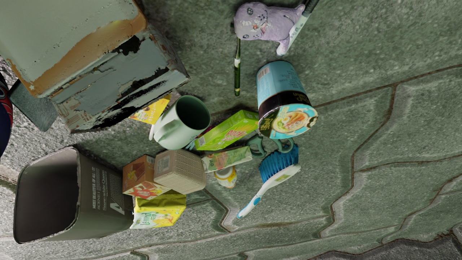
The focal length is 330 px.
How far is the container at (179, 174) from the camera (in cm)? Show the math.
Edge pixels: (153, 173), (206, 173)
True span parallel to the image plane: about 13.6 cm
Apparent span = 206 - 153 = 53 px
Distance from the camera = focal length * true span / apparent span = 330 * 13.6 / 53 = 84.7 cm
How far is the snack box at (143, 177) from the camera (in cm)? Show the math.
Edge pixels: (123, 167), (170, 189)
True span parallel to the image plane: about 14.0 cm
Apparent span = sqrt((170 - 123)^2 + (189 - 167)^2) = 52 px
Distance from the camera = focal length * true span / apparent span = 330 * 14.0 / 52 = 88.8 cm
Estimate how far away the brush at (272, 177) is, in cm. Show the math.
Edge pixels: (236, 217), (299, 164)
True span parallel to the image plane: about 24.7 cm
Apparent span = sqrt((299 - 236)^2 + (217 - 164)^2) = 82 px
Distance from the camera = focal length * true span / apparent span = 330 * 24.7 / 82 = 99.4 cm
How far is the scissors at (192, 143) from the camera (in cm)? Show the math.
Edge pixels: (186, 150), (213, 126)
True span parallel to the image plane: about 9.0 cm
Apparent span = sqrt((213 - 186)^2 + (150 - 126)^2) = 36 px
Distance from the camera = focal length * true span / apparent span = 330 * 9.0 / 36 = 82.5 cm
